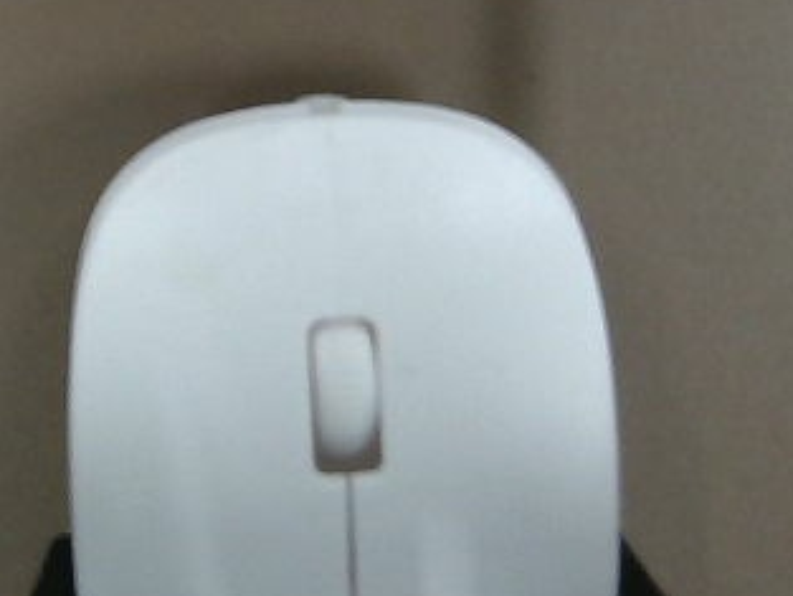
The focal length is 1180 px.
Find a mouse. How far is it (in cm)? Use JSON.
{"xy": [345, 427], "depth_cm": 12.4}
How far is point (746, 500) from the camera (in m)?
0.159
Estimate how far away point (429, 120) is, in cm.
12.4
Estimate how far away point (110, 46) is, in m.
0.138
